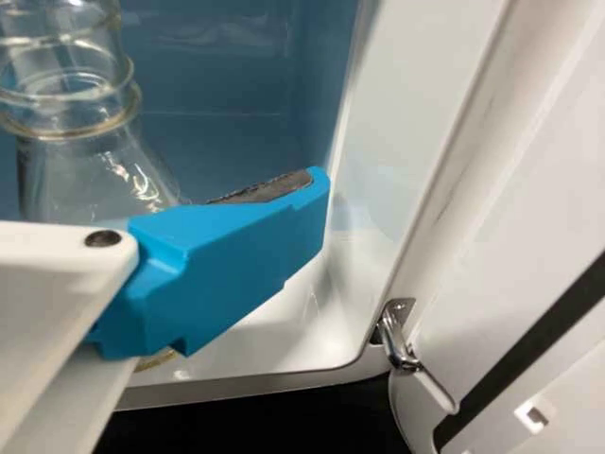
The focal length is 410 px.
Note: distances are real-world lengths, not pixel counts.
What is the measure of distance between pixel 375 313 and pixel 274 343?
2.15 inches

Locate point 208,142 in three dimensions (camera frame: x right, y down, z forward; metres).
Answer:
(-0.065, -0.061, 0.295)

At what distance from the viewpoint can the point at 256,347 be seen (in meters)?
0.19

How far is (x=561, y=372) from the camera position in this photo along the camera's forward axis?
10.9 centimetres

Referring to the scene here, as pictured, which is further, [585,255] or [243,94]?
[243,94]

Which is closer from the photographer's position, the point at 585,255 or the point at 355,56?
the point at 585,255

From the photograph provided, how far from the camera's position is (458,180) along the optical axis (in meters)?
0.11

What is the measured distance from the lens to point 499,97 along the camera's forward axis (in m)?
0.09

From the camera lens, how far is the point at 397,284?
0.479 ft

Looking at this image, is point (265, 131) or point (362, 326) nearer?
point (362, 326)

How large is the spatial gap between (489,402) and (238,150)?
220 mm

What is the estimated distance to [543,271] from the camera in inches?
3.88

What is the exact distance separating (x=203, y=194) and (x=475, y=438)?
0.19m

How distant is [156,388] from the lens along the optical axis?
17.6cm

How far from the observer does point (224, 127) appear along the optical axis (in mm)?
307

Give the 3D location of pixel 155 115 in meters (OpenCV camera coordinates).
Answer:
(-0.107, -0.084, 0.310)

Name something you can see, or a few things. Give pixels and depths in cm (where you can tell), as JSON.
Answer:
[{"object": "incubator", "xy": [417, 141], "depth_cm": 11.6}, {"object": "flask", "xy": [75, 123]}]

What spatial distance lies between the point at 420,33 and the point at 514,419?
0.368 ft
